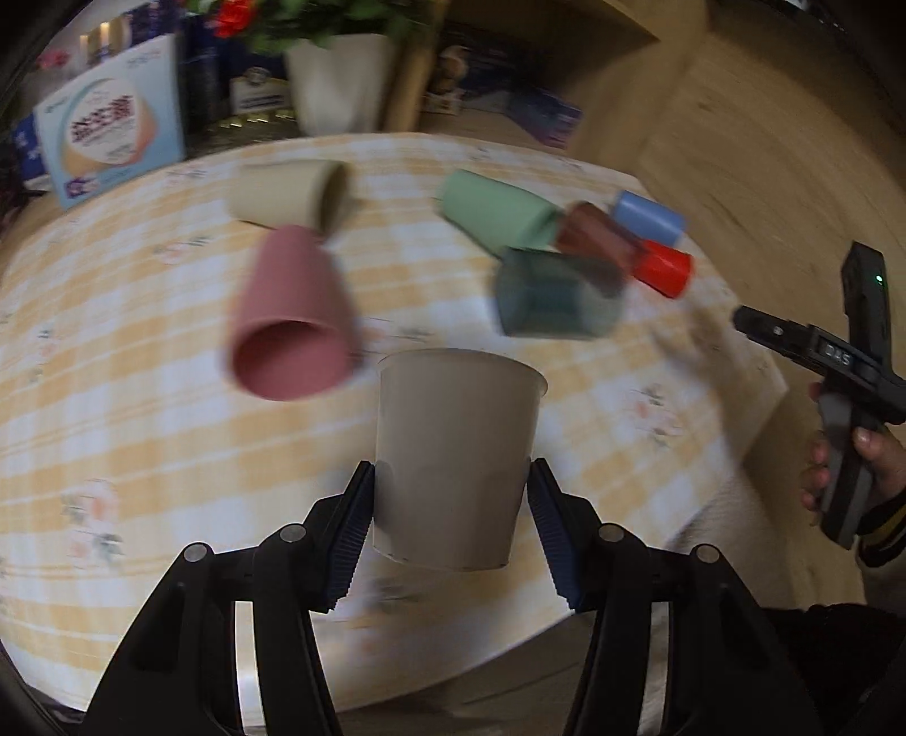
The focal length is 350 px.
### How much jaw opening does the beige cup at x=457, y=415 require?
approximately 2.0in

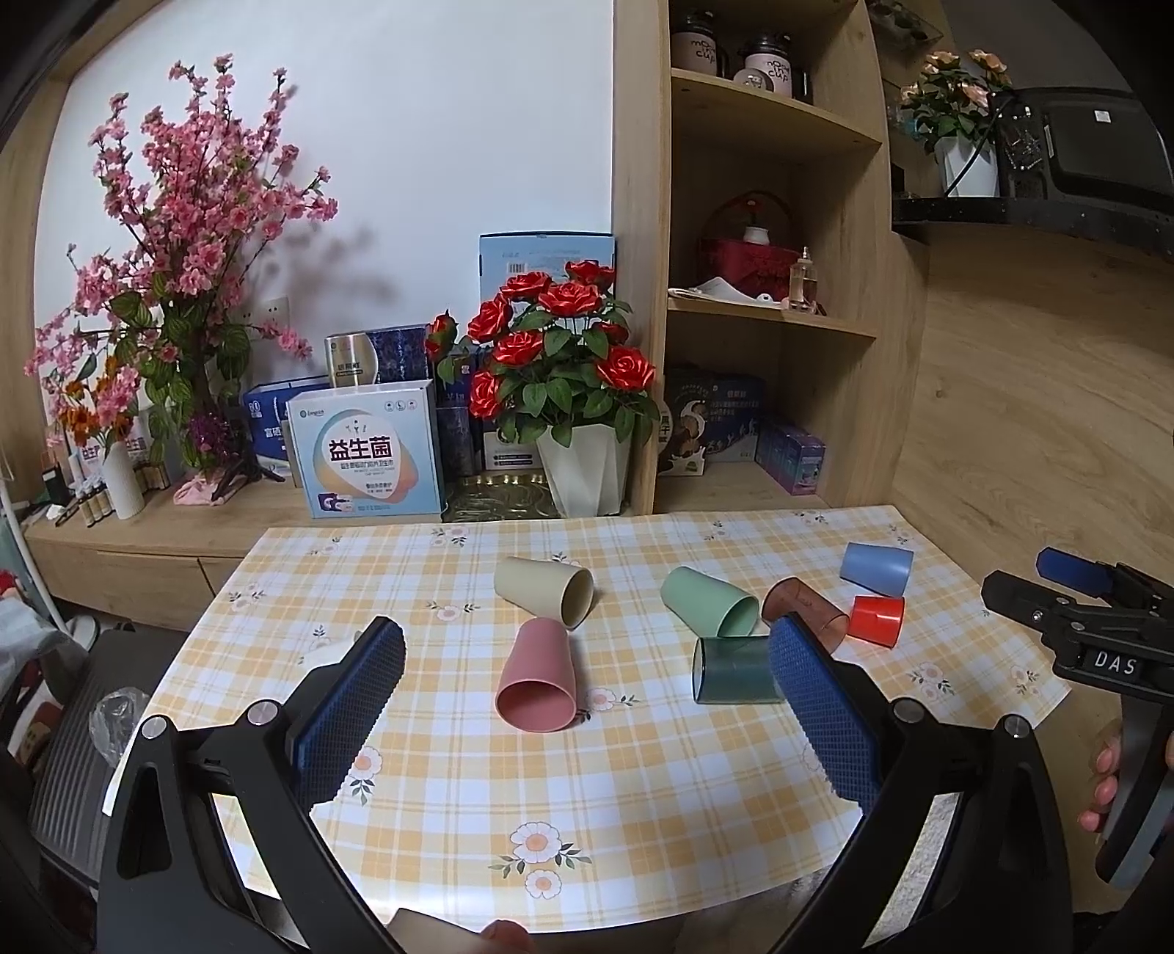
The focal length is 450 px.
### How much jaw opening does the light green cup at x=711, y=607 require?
approximately 2.5in

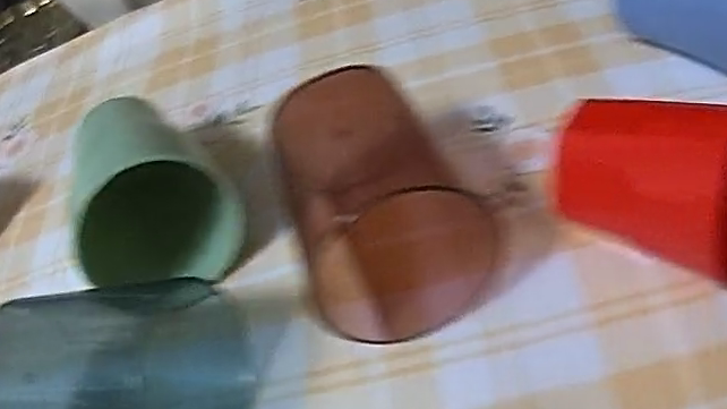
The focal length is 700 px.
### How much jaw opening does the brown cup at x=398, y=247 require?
approximately 2.2in

